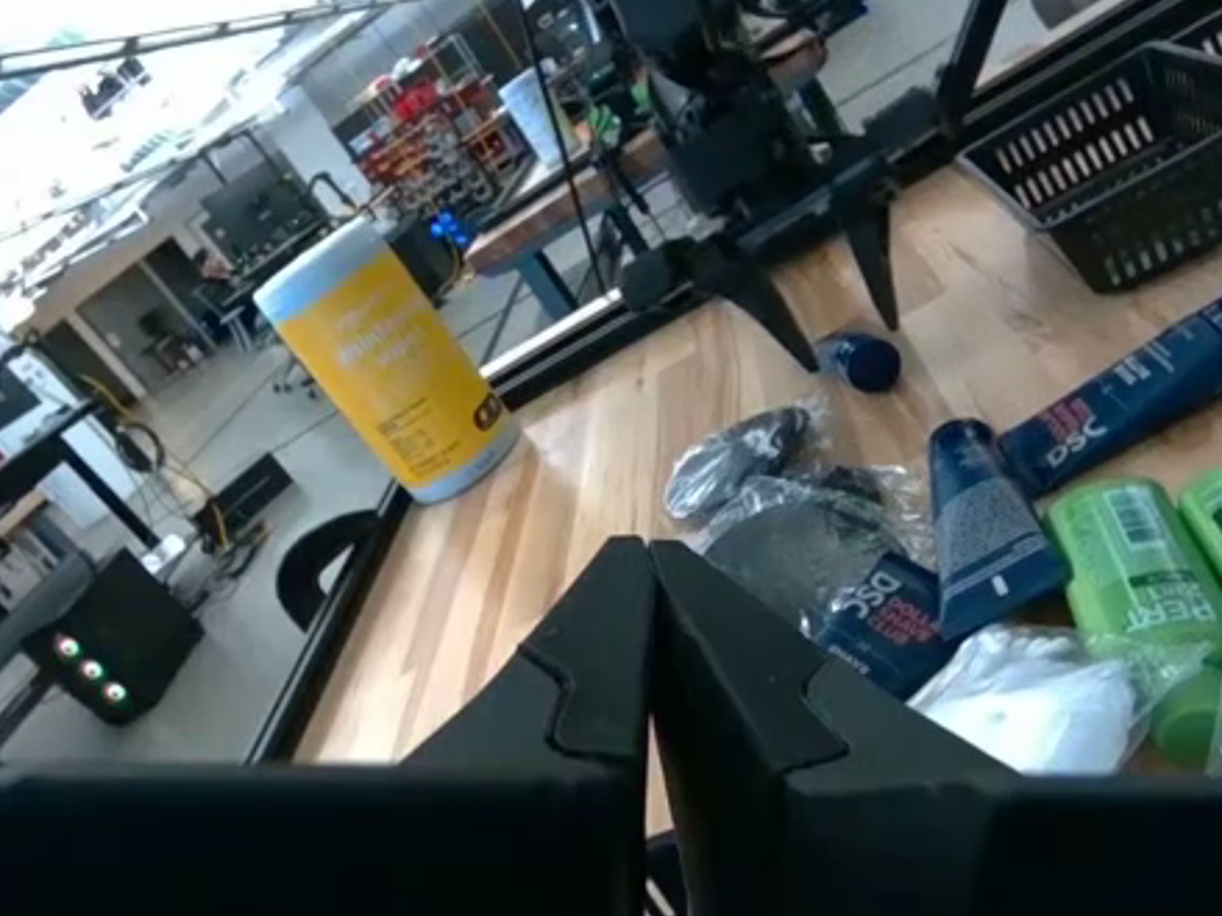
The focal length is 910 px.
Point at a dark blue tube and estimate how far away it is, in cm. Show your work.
Position in the image: (1217, 349)
Endpoints: (1126, 357), (1166, 424)
Size in the image = sqrt((1166 - 1126)^2 + (424 - 357)^2) = 78 px
Physical size: about 3.0 cm
Distance = focal length * physical size / size in the image = 910 * 3.0 / 78 = 35.0 cm
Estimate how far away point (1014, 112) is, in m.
0.665
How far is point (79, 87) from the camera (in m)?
4.889
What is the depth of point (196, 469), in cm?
487.4
